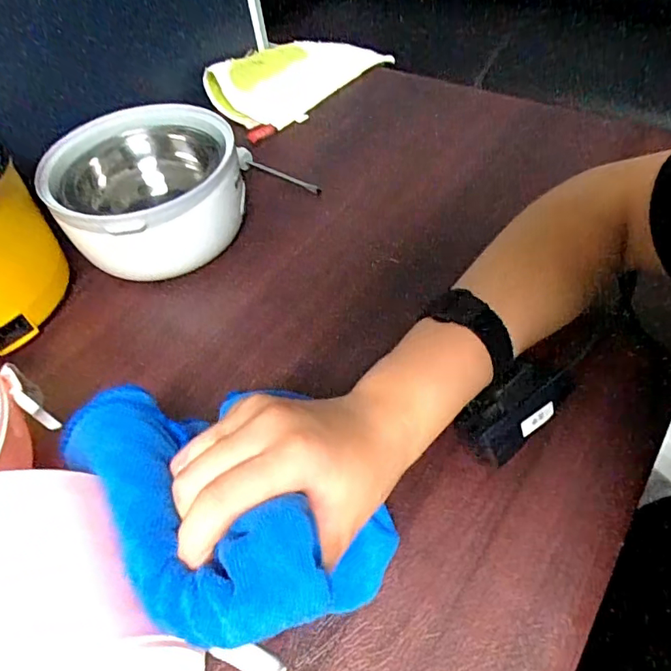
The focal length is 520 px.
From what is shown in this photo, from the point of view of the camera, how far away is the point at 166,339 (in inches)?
16.81

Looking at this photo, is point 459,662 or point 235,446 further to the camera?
point 459,662

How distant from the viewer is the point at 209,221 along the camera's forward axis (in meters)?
0.45

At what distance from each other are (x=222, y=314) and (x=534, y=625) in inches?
12.20

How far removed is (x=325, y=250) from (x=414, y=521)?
0.26m

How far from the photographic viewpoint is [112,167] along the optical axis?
470mm

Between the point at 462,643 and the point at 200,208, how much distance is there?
0.36 m

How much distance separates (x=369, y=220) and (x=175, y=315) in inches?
7.90

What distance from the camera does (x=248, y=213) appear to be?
51.4 cm

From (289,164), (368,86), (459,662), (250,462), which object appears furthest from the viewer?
(368,86)

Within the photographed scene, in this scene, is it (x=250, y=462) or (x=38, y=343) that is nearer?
(x=250, y=462)

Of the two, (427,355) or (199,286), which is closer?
(427,355)

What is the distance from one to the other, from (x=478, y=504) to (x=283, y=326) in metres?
0.20

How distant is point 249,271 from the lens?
1.540 ft

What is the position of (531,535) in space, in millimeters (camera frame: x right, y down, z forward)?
(116, 118, 307)

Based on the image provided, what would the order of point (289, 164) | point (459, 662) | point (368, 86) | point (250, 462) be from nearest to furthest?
point (250, 462)
point (459, 662)
point (289, 164)
point (368, 86)

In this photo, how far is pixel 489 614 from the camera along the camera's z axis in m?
0.28

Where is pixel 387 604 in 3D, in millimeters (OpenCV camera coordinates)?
(29, 150, 289)

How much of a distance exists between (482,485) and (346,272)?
0.698 ft

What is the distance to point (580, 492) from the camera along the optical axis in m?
0.33

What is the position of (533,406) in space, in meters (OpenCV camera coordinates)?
(0.115, 0.041, 0.303)

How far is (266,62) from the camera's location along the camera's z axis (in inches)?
26.50

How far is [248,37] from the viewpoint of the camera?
661 mm
